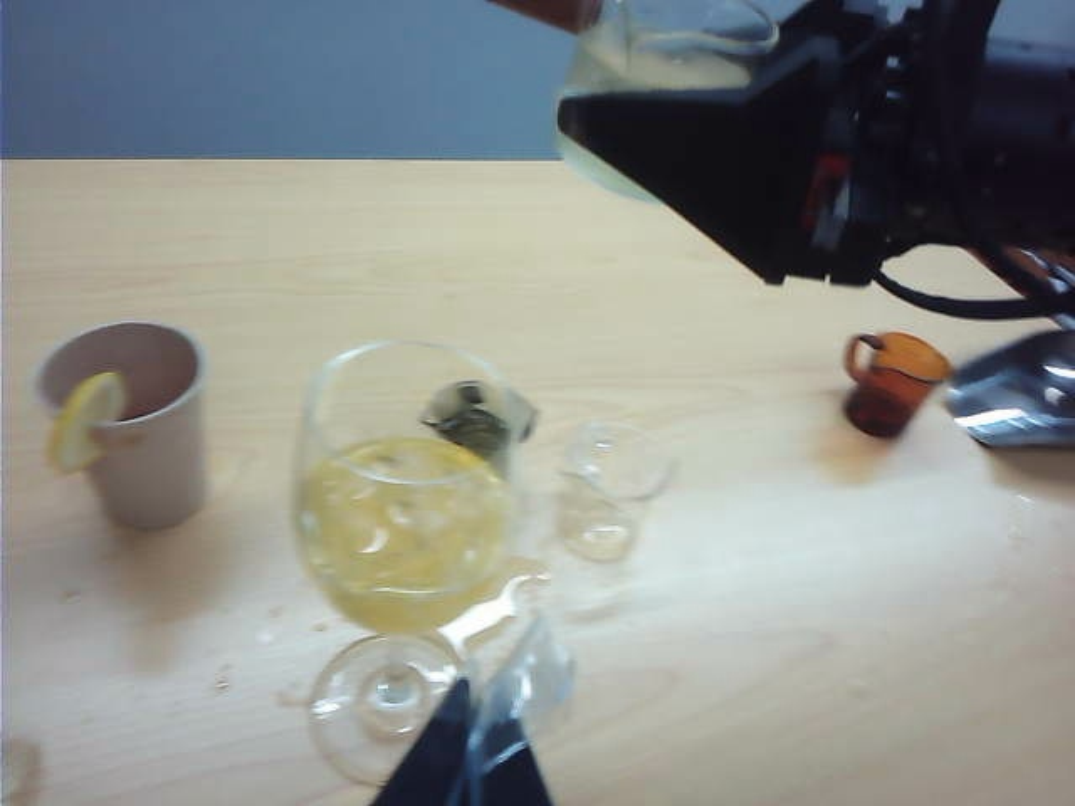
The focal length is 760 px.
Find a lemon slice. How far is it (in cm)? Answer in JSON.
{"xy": [94, 402], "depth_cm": 33.7}
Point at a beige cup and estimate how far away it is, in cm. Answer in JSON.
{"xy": [146, 477], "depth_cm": 38.1}
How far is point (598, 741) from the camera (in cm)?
37.6
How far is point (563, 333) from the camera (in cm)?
61.3
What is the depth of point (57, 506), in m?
0.417
